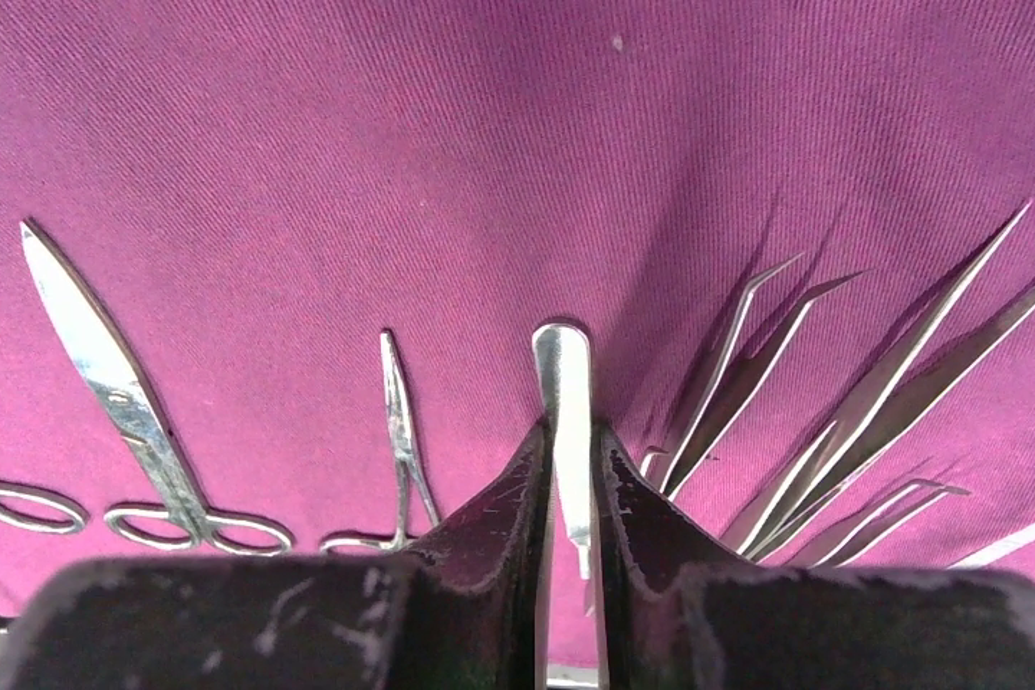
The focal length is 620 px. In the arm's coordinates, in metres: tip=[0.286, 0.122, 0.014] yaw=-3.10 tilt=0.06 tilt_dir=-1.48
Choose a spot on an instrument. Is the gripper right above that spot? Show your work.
Instrument: pixel (85, 327)
Spot straight below the gripper: (574, 434)
Offset right in the picture ~ -0.093 m
Offset up in the picture ~ 0.039 m
Picture right, in the arm's axes = (cos(yaw), sin(yaw)) = (cos(-3.10), sin(-3.10)) = (-0.999, -0.042)
Picture up, in the arm's axes = (-sin(yaw), cos(yaw)) = (0.042, -0.999)
Move = offset right * picture right + offset up * picture up = -0.093 * (-0.999, -0.042) + 0.039 * (0.042, -0.999) = (0.095, -0.035) m
Goal = tip + move = (0.286, 0.122) + (0.095, -0.035) = (0.381, 0.087) m
Length of the move = sqrt(0.095**2 + (-0.035)**2) = 0.101 m
Lined up (within 0.02 m)? 0.101 >= 0.02, so no
